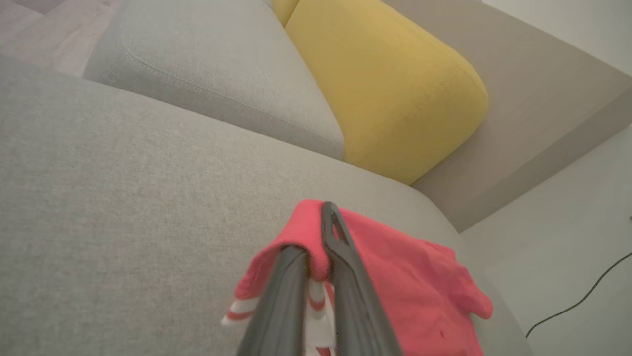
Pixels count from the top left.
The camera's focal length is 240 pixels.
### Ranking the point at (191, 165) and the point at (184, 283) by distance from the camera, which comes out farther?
That's the point at (191, 165).

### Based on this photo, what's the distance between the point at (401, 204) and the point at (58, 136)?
My estimate is 51 cm.

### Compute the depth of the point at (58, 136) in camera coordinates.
About 18 cm from the camera.

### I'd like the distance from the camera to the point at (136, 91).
Roughly 38 cm.

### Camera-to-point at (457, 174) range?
Around 79 cm.

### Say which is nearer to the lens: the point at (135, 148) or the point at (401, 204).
The point at (135, 148), it seems.

